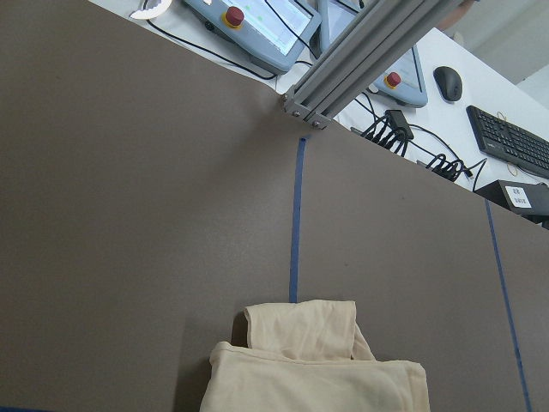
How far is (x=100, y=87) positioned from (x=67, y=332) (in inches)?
9.31

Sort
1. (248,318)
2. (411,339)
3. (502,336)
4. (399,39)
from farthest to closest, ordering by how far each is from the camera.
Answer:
(502,336), (411,339), (399,39), (248,318)

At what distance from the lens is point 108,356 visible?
30.9cm

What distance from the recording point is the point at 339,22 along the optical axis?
0.836m

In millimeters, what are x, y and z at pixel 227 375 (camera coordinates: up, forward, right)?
(-139, 332, -39)

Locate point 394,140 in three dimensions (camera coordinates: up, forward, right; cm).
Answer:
(12.2, 71.5, 21.3)

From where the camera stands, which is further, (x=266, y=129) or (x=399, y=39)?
(x=266, y=129)

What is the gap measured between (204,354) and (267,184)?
0.652ft

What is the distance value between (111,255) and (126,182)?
7.2 centimetres

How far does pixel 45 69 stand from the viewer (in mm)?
376

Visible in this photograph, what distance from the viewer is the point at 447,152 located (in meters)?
0.907

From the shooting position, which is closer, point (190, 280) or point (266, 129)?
point (190, 280)

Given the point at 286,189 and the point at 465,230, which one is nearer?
the point at 286,189

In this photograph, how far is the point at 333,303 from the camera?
1.416ft

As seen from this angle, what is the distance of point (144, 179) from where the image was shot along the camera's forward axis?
384mm

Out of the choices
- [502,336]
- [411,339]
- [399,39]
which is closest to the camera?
[399,39]

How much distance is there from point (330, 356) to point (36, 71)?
1.300ft

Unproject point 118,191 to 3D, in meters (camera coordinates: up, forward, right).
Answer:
(0.015, 0.366, -0.143)

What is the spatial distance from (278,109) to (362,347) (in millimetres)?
306

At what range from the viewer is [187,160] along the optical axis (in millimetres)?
418

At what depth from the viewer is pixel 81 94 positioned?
385mm

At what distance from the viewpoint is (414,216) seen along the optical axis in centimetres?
58.1

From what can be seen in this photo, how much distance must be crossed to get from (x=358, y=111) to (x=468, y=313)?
411mm
